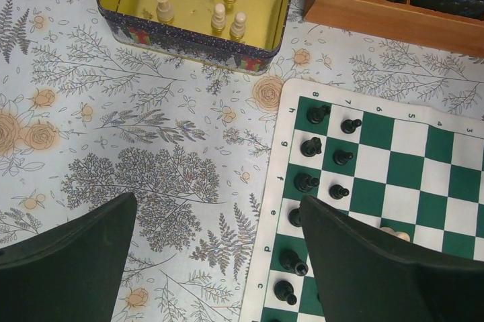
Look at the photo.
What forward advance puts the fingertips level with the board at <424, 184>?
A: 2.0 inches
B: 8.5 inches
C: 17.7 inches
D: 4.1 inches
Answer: D
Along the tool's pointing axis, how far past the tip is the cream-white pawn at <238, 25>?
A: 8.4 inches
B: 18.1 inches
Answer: A
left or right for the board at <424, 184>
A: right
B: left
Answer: A
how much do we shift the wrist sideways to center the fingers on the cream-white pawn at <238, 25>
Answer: Right 0.7 inches.
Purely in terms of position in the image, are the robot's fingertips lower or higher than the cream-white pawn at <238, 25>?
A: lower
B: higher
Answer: A
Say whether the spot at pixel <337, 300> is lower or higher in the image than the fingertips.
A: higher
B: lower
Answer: B
